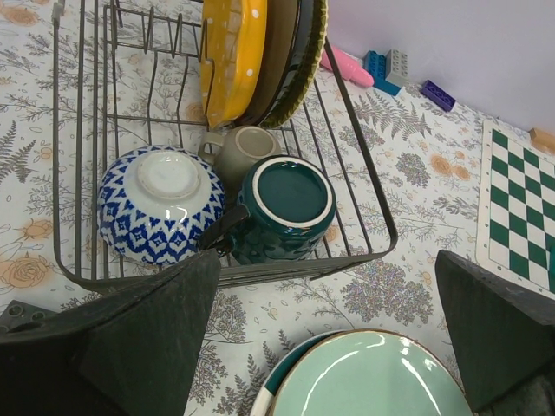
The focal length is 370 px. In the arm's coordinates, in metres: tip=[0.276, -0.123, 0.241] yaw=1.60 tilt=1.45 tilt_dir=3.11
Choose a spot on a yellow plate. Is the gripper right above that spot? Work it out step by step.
Yellow plate: pixel (234, 17)
Spot straight below the gripper: (222, 361)
Error right in the image ≈ -0.055 m (measured in the arm's xy plane; from this camera angle, the point appears right of the landing spot)
Error up in the image ≈ 0.248 m
Image right, in the arm's axes = (cos(yaw), sin(yaw)) = (cos(1.60), sin(1.60)) = (-0.029, 1.000)
Image up, in the arm's axes = (-sin(yaw), cos(yaw)) = (-1.000, -0.029)
Move = error right * image right + error up * image up = -0.055 * (-0.029, 1.000) + 0.248 * (-1.000, -0.029) = (-0.246, -0.062) m
New position = tip + move = (0.276, -0.123) + (-0.246, -0.062) = (0.030, -0.185) m
Distance to move = sqrt((-0.246)^2 + (-0.062)^2) = 0.254 m
Lined up (within 0.02 m)? 0.254 >= 0.02, so no
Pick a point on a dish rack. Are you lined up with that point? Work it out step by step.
Dish rack: pixel (132, 64)
Spot straight below the gripper: (222, 361)
Error right in the image ≈ -0.157 m
Error up in the image ≈ 0.324 m
Image right, in the arm's axes = (cos(yaw), sin(yaw)) = (cos(1.60), sin(1.60)) = (-0.029, 1.000)
Image up, in the arm's axes = (-sin(yaw), cos(yaw)) = (-1.000, -0.029)
Move = error right * image right + error up * image up = -0.157 * (-0.029, 1.000) + 0.324 * (-1.000, -0.029) = (-0.319, -0.166) m
New position = tip + move = (0.276, -0.123) + (-0.319, -0.166) = (-0.043, -0.289) m
Distance to move = sqrt((-0.319)^2 + (-0.166)^2) = 0.360 m
Lined up (within 0.02 m)? 0.360 >= 0.02, so no
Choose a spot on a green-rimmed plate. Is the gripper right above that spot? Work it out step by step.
Green-rimmed plate: pixel (367, 374)
Spot straight below the gripper: (222, 361)
Error right in the image ≈ 0.140 m
Error up in the image ≈ -0.004 m
Image right, in the arm's axes = (cos(yaw), sin(yaw)) = (cos(1.60), sin(1.60)) = (-0.029, 1.000)
Image up, in the arm's axes = (-sin(yaw), cos(yaw)) = (-1.000, -0.029)
Move = error right * image right + error up * image up = 0.140 * (-0.029, 1.000) + (-0.004) * (-1.000, -0.029) = (0.000, 0.140) m
New position = tip + move = (0.276, -0.123) + (0.000, 0.140) = (0.276, 0.017) m
Distance to move = sqrt(0.000^2 + 0.140^2) = 0.140 m
Lined up (within 0.02 m)? 0.140 >= 0.02, so no
